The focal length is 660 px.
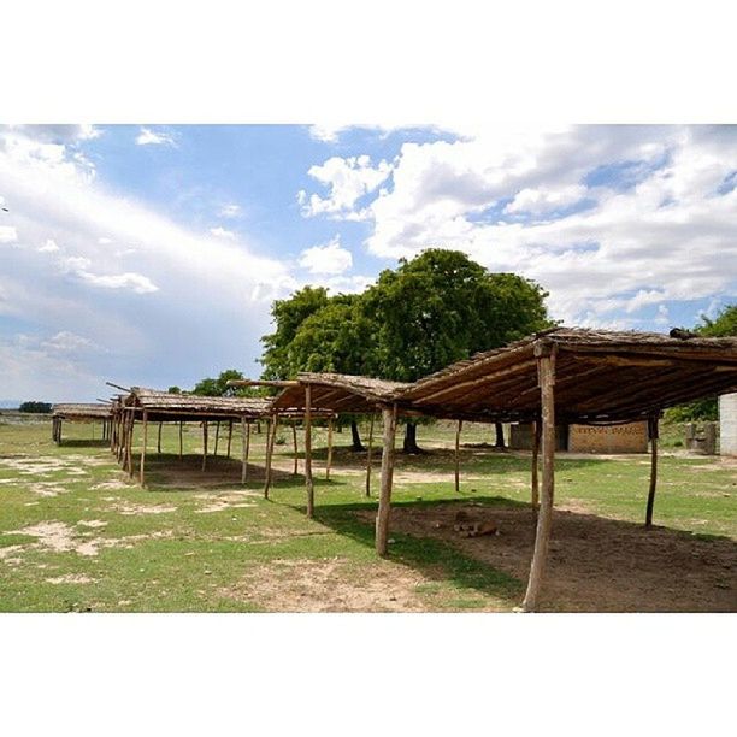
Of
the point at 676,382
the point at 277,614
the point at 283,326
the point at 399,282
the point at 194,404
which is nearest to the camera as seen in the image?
the point at 277,614

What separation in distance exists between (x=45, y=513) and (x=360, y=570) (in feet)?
22.4

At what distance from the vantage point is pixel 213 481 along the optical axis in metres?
18.3

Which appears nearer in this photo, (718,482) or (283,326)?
(718,482)

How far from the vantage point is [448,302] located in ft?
87.8

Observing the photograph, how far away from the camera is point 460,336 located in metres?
26.3

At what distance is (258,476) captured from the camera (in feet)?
64.9

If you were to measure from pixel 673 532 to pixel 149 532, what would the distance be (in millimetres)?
8479

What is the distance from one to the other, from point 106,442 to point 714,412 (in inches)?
1352

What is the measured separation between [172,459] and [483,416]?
1637 cm

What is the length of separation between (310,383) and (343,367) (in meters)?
14.3

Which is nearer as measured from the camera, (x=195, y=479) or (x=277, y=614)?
(x=277, y=614)

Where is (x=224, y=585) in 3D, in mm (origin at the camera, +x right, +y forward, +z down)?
(-1600, 7305, 2417)

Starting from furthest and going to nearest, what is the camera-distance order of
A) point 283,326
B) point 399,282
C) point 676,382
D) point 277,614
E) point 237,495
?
1. point 283,326
2. point 399,282
3. point 237,495
4. point 676,382
5. point 277,614

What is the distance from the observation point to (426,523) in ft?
38.8

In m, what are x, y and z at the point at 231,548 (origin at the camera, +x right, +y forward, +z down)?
(-1.92, 9.22, 2.53)

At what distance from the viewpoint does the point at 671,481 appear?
18.0 m

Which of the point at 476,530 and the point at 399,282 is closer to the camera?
the point at 476,530

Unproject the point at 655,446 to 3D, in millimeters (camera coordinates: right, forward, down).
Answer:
(5145, 11766, 1391)

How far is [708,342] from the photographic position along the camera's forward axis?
6145 mm

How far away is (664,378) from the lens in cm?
888

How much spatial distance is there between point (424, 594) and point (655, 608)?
2335 millimetres

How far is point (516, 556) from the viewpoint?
29.9 feet
